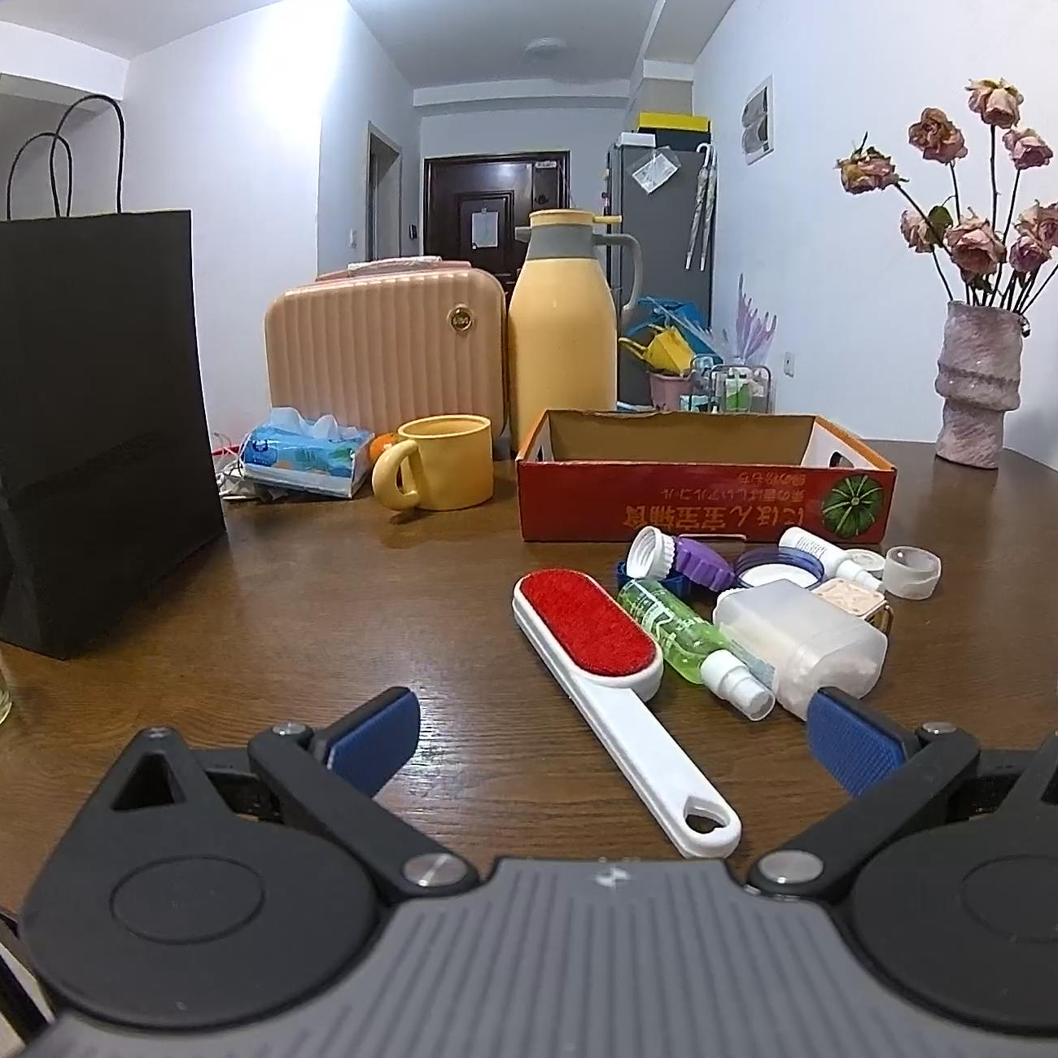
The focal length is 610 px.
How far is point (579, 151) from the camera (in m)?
4.113
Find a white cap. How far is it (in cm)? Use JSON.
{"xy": [723, 674], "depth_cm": 30.6}
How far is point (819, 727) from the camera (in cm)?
13.0
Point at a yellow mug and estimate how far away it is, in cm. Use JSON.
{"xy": [439, 456], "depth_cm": 55.9}
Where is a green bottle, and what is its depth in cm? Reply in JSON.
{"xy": [692, 644], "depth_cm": 32.7}
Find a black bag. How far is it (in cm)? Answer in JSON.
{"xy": [122, 504], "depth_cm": 37.9}
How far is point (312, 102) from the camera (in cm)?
206.4
